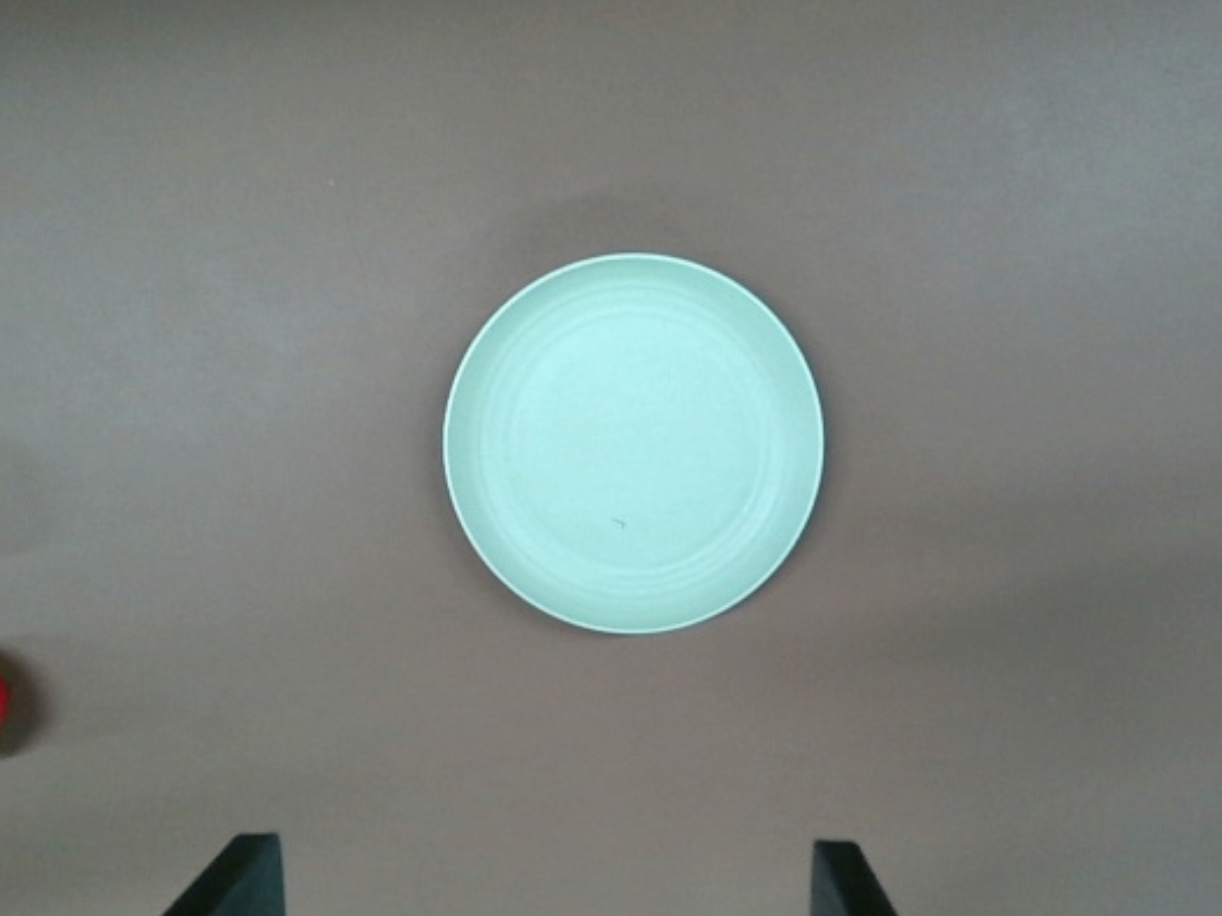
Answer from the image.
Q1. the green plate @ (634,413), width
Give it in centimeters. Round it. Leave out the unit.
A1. 22

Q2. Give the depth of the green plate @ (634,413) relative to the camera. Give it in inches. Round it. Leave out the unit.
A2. 22

